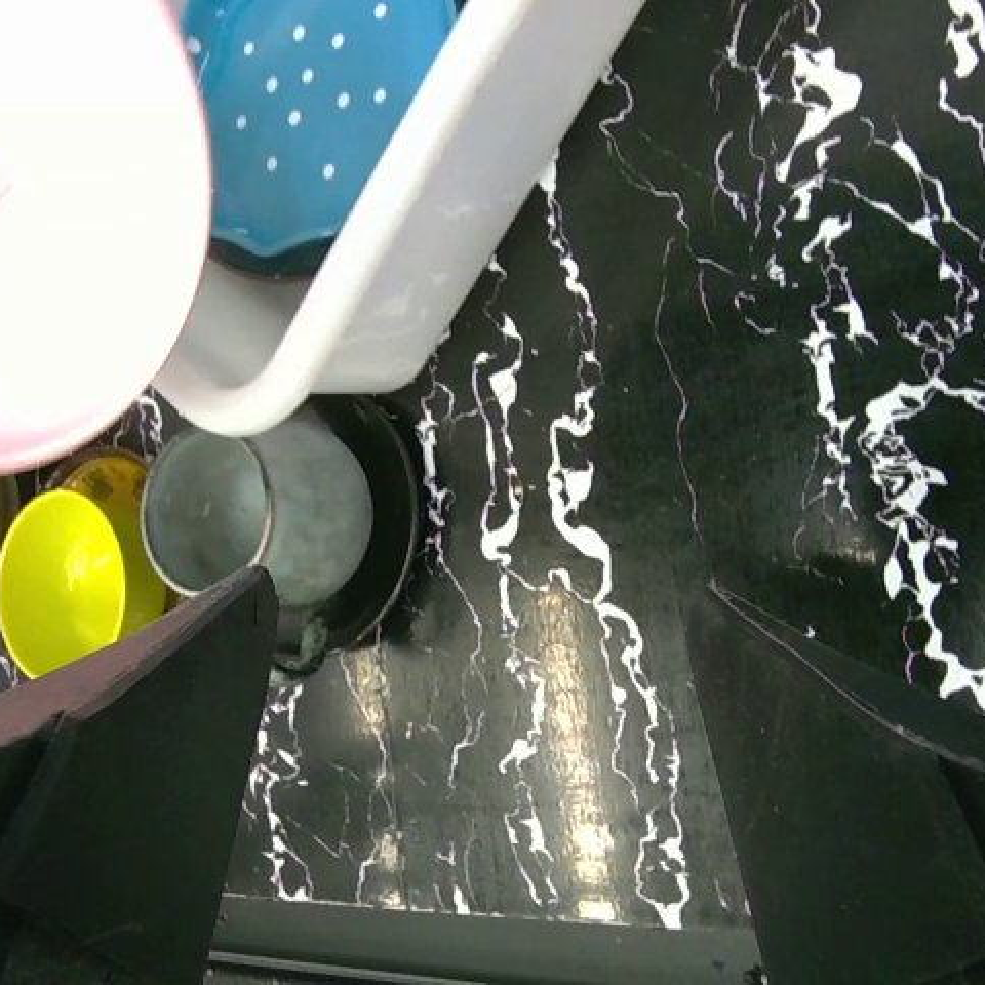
### Someone wants to drag the pink cup near column 15, row 159 to the blue white-dotted plate near column 306, row 81. Do they drag it right or left in the picture?
right

### relative to the camera, is the pink cup near column 15, row 159 farther or closer than the blue white-dotted plate near column 306, row 81?
closer

